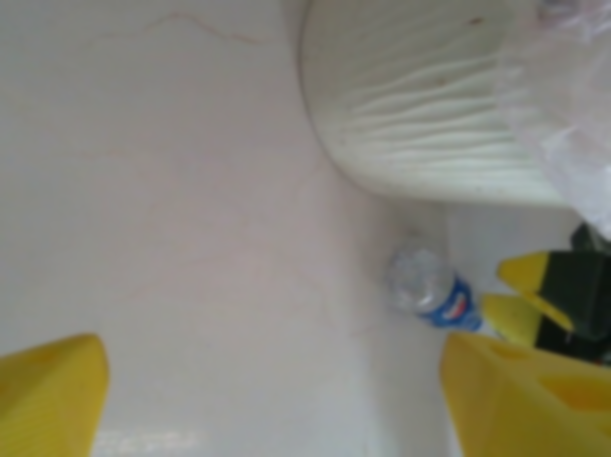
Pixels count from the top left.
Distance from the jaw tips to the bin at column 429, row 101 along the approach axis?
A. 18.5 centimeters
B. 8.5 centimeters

A.

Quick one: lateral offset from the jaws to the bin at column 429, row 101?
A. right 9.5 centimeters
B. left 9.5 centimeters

A.

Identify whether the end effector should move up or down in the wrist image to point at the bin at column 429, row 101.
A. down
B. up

B.

